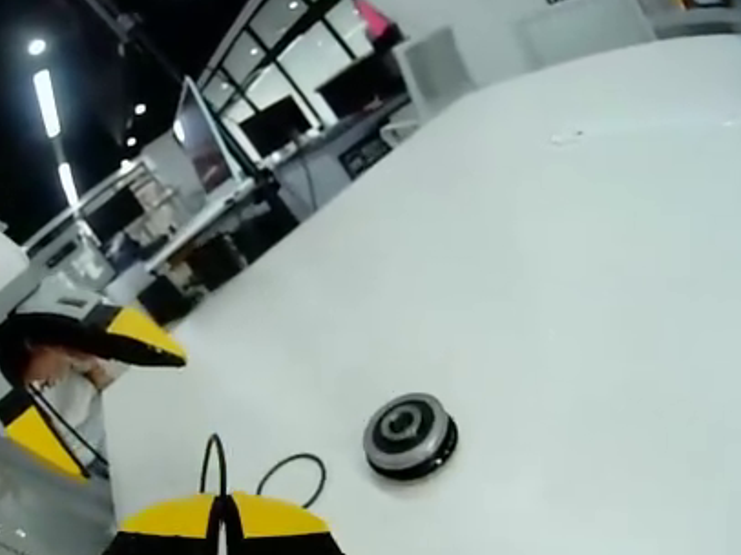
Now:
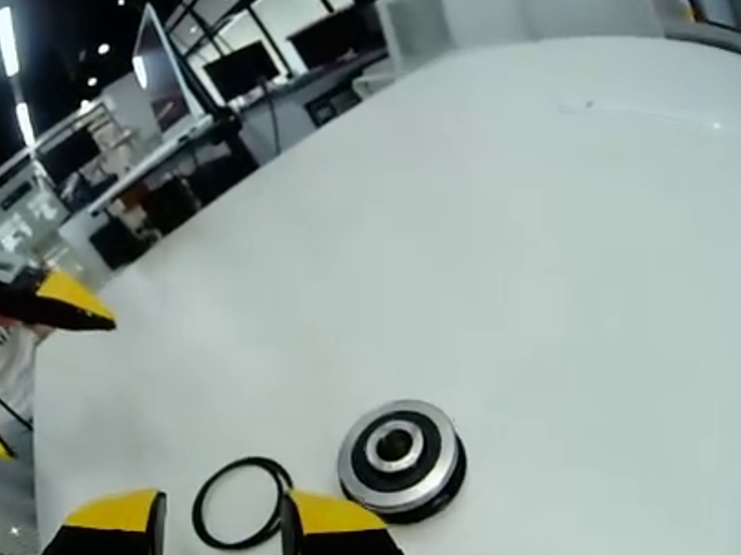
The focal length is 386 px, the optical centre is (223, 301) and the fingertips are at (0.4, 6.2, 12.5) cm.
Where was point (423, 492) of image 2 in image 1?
[421, 452]
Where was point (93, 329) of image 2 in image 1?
[165, 366]
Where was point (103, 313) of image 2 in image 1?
[172, 349]
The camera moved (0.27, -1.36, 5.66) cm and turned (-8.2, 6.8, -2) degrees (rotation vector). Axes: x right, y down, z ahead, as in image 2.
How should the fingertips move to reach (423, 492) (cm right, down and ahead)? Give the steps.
Match in image 1: (421, 452)
Lens distortion: noticeable, but triangulation still works here
With the camera's turn undone = (421, 452) rotated by (8.2, -6.8, 2) degrees = (355, 391)
Disparity in y = 391 − 492 = -101 px
Pixels from centre = 391 − 301 = 90 px
Depth = (focal length × move down − pixels from centre × move ahead) ÷ disparity = (386 × (-1.36) − 90 × 5.66) ÷ (-101) = (-524.96 − 509.4) ÷ (-101) = -1034.36 ÷ (-101) = 10.2 cm
Right of the camera ≈ 6.5 cm
Down from the camera ≈ 6.2 cm
From the fingertips = (right, down, depth) − fingertips = (6.5, 6.2, 10.2) − (0.4, 6.2, 12.5) = (6.1, 0.0, -2.3) cm
Would the fingertips close on that exact spot? no
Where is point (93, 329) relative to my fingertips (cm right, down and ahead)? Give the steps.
Match in image 1: (165, 366)
Lens distortion: too large to triangulate
Depth by eye ≈ 19.4 cm
Right of the camera ≈ -6.8 cm
Down from the camera ≈ 1.5 cm
From the fingertips = (right, down, depth) − fingertips = (-6.8, 1.5, 19.4) − (0.4, 6.2, 12.5) = (-7.2, -4.7, 6.9) cm
Would the fingertips close on that exact spot? no
